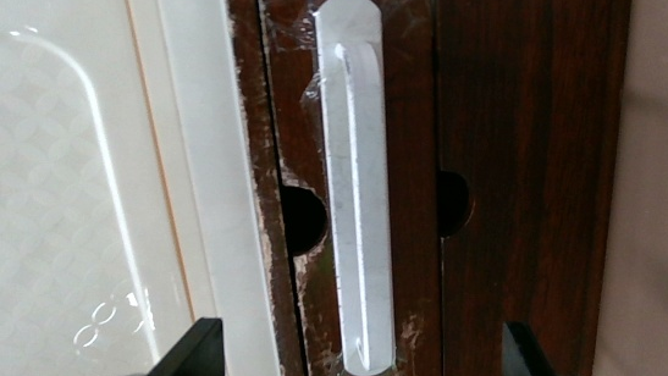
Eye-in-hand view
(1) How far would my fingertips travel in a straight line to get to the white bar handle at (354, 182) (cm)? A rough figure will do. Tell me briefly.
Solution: From the end effector fingertips to the white bar handle at (354, 182) it is 6 centimetres.
